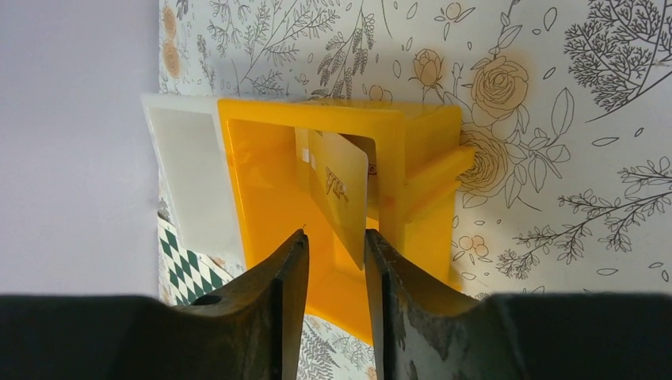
Measured from the camera, the cream card @ (341, 186) is 0.159 m away.
